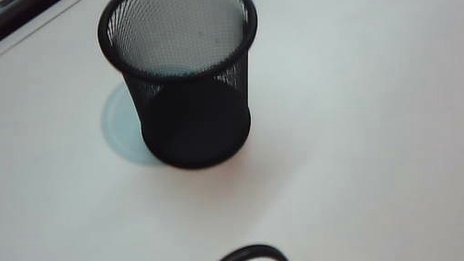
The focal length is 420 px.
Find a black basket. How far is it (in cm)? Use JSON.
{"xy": [176, 32], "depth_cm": 28.6}
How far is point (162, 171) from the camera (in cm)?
29.9
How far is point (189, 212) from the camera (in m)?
0.282
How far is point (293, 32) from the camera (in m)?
0.366
